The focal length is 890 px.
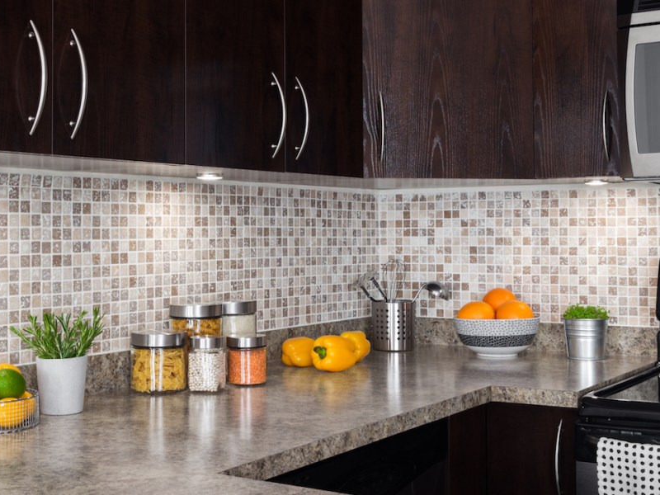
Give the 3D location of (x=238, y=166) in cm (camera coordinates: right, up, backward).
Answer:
(-22, 20, -216)

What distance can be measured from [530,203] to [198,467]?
1.86 metres

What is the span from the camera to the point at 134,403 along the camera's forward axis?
6.96ft

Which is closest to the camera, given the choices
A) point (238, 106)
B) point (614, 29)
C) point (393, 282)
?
point (238, 106)

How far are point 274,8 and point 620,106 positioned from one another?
1017mm

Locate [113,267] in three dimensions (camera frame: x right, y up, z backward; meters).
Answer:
(-0.56, -0.05, -2.32)

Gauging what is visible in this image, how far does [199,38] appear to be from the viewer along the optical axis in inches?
81.0

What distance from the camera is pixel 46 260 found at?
84.4 inches

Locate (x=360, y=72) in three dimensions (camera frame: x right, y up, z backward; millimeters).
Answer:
(89, 519, -2639)

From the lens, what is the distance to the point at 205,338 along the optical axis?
2256 mm

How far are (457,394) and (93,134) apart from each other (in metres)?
1.09

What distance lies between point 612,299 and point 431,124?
862 mm

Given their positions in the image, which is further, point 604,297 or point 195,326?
point 604,297

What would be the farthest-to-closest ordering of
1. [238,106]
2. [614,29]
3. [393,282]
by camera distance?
[393,282], [614,29], [238,106]

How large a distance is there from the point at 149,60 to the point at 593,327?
1.61m

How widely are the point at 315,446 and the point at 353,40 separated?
4.41 feet

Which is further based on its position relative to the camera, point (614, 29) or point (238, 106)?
point (614, 29)

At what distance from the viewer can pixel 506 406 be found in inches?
94.4

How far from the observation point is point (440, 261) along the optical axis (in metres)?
3.22

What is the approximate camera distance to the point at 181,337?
7.34ft

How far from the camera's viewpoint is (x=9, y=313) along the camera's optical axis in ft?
6.75

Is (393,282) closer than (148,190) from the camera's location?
No

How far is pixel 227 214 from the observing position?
2.69 m
